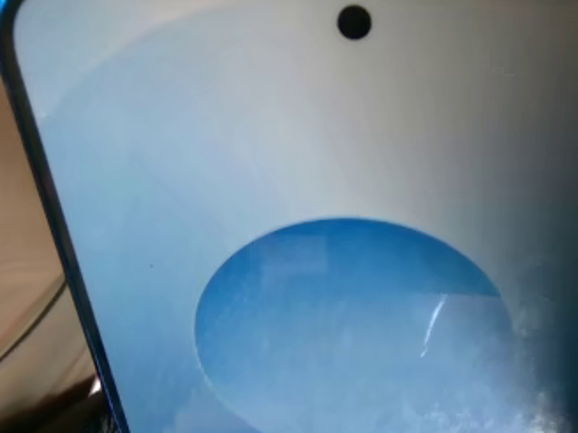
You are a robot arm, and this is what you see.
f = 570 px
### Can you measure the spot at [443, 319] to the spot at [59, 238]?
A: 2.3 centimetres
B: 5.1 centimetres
B

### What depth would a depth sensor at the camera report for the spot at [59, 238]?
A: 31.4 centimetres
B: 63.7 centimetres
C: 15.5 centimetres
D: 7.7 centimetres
D

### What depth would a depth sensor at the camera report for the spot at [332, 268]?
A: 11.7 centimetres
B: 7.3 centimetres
B

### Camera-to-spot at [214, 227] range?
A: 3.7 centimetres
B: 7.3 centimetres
B

